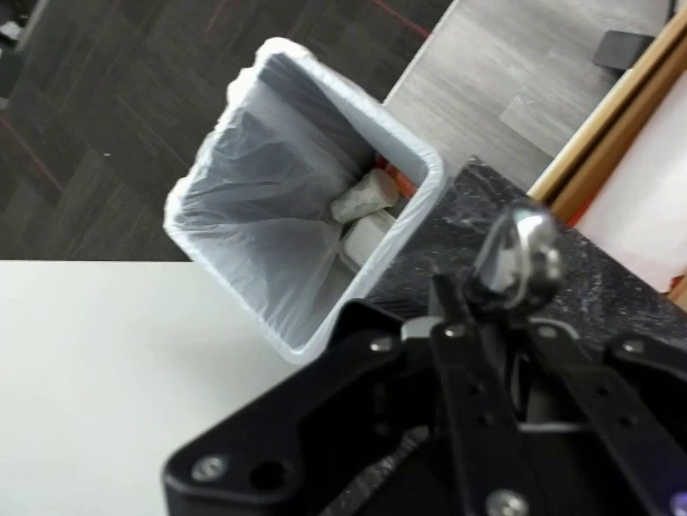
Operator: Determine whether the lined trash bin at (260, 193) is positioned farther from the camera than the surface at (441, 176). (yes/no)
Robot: Yes
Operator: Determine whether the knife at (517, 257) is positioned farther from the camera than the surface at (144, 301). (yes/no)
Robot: No
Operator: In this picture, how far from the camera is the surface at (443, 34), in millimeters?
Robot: 1435
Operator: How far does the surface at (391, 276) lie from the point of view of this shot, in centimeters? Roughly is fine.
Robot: 54
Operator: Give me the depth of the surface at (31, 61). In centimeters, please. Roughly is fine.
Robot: 228
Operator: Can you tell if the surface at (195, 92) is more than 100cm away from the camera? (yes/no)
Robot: Yes
